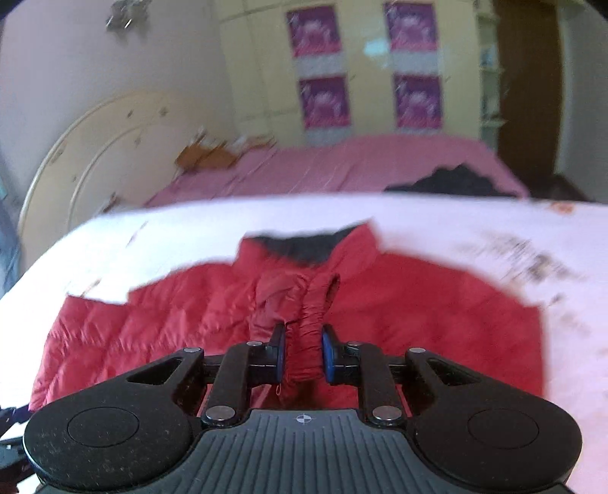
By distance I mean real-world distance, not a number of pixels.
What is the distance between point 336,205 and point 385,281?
0.715ft

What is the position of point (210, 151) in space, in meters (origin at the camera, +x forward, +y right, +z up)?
(1.607, -0.590, 0.700)

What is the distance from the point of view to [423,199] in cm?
45.0

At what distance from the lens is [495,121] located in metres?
1.89

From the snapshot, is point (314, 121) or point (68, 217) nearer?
point (68, 217)

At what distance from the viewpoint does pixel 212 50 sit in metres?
1.67

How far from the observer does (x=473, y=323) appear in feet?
0.75

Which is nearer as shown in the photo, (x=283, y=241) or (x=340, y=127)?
(x=283, y=241)

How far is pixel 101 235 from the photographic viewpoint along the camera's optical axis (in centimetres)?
54.0

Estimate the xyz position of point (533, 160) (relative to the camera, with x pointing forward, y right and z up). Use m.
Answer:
(2.073, 2.385, 1.073)

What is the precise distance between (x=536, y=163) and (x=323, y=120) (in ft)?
7.51

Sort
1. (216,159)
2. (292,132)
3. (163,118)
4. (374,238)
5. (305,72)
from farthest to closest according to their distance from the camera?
(292,132) → (305,72) → (216,159) → (163,118) → (374,238)

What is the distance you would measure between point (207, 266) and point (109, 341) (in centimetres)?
15.7

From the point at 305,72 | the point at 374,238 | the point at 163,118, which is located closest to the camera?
the point at 374,238

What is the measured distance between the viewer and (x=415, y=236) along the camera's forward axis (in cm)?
37.7

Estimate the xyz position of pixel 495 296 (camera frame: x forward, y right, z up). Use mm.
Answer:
(249, 202, -35)

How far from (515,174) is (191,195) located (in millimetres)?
2946

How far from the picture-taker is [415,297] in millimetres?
265

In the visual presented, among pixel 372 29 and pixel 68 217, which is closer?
pixel 68 217

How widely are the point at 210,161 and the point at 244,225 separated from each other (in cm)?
134.2

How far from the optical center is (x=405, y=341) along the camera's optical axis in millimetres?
228

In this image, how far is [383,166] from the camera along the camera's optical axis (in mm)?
1267

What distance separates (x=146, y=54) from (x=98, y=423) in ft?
6.15
